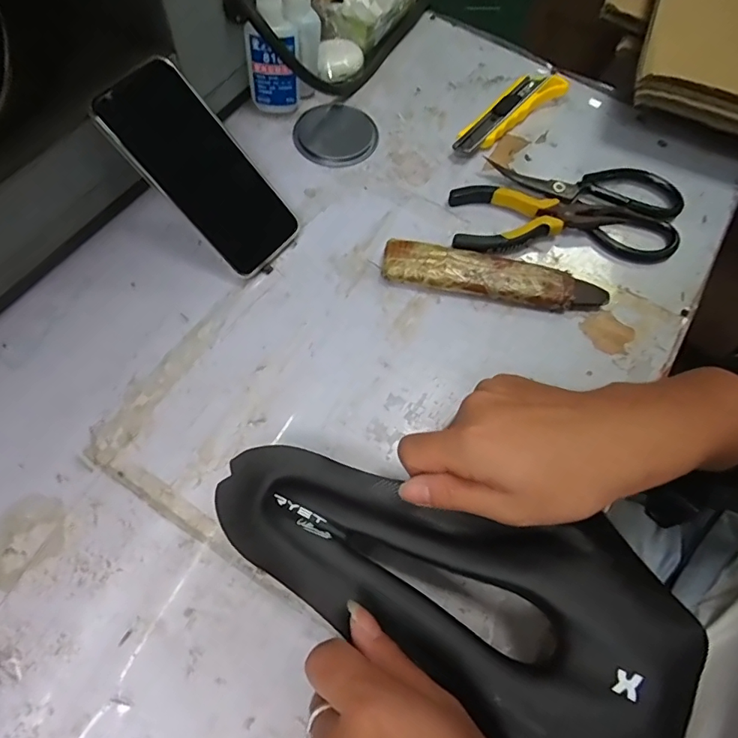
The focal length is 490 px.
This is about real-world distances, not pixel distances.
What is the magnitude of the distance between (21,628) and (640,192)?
59.8 cm

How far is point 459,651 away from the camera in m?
0.265

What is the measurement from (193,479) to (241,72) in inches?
15.00

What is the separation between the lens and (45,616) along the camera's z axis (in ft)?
1.000

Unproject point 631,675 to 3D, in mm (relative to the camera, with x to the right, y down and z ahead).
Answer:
(133, 155, 247)

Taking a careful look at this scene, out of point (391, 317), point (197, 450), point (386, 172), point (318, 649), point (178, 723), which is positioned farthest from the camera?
point (386, 172)

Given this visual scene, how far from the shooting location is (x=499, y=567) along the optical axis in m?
0.283

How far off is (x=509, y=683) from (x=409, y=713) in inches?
2.94

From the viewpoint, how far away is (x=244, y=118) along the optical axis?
1.592 feet

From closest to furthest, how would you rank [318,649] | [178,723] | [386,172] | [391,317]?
[318,649], [178,723], [391,317], [386,172]

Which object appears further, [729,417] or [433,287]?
[433,287]

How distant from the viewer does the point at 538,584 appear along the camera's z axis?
0.906 ft

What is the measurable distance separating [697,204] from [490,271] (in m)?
0.235

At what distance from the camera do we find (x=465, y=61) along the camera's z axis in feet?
1.811

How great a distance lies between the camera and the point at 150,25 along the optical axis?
14.71 inches

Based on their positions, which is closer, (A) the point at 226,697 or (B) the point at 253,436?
(A) the point at 226,697

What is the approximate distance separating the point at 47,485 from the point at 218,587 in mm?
139

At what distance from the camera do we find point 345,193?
1.513ft

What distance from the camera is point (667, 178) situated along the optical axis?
0.484 meters

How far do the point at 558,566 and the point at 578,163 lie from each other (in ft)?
1.279

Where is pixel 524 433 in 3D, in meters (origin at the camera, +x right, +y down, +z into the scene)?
(0.083, 0.034, 0.263)

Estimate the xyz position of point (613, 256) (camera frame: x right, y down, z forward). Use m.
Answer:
(0.221, -0.102, 0.443)

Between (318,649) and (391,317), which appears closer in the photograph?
(318,649)
